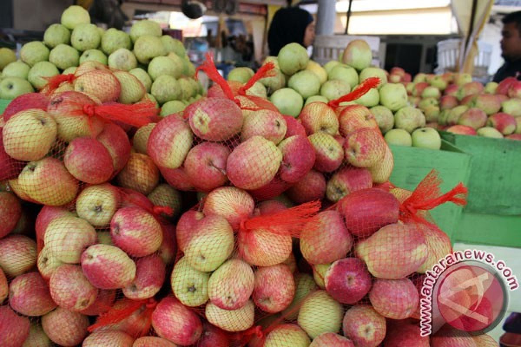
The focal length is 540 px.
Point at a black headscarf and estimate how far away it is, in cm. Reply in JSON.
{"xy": [287, 28], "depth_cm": 229.2}
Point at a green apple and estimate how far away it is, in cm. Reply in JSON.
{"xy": [189, 284], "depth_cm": 68.3}
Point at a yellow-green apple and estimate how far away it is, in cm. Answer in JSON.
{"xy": [394, 250], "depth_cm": 61.7}
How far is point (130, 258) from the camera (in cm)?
69.4
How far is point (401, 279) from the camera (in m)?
0.630
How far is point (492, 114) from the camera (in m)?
1.543
